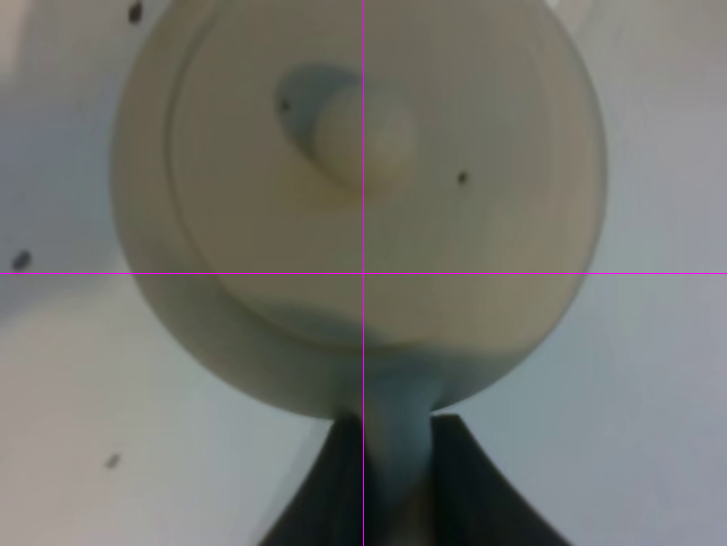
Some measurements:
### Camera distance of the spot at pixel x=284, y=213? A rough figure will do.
6 inches

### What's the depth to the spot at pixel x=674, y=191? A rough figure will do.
18 inches

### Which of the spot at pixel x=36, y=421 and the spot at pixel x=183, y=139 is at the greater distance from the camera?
the spot at pixel x=36, y=421

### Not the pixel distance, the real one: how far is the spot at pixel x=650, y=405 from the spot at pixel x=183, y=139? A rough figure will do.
16 inches

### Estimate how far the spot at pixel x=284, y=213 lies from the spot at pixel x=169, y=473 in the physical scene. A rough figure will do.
9 inches

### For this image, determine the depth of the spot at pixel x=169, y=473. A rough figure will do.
14 inches

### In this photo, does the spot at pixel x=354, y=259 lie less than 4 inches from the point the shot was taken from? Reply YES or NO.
NO

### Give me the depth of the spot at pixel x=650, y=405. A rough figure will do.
18 inches

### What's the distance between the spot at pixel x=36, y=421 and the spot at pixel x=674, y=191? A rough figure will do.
15 inches

